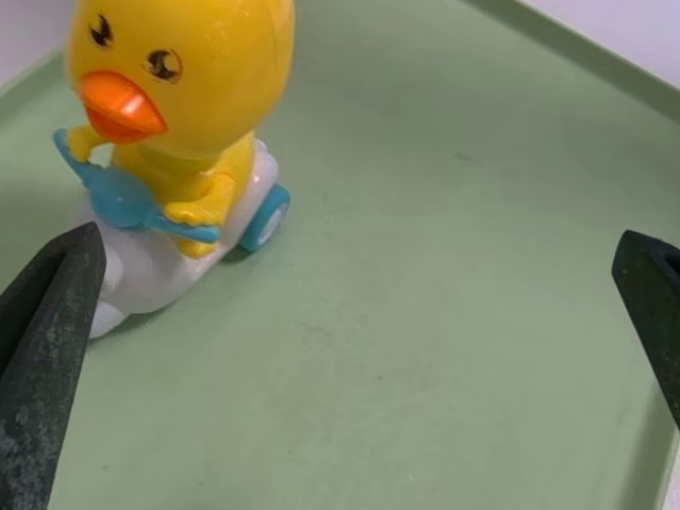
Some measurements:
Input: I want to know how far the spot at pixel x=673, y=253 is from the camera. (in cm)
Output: It's about 11.5 centimetres away.
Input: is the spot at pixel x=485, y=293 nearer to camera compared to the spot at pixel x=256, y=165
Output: No.
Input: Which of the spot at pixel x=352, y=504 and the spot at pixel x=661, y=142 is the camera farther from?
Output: The spot at pixel x=661, y=142 is deeper.
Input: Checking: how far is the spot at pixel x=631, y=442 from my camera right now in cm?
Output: Close to 24.4 centimetres.
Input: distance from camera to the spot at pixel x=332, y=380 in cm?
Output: Close to 22.8 centimetres.
